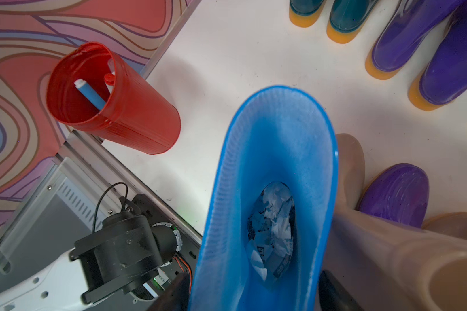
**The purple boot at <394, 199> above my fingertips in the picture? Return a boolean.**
true

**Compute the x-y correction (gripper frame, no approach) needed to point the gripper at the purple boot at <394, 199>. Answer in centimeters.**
right: 19.1 cm; down: 6.2 cm

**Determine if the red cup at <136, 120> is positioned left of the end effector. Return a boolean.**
true

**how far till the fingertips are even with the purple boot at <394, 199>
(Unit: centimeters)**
~16.2 cm

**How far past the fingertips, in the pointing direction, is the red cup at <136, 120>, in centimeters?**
~21.7 cm

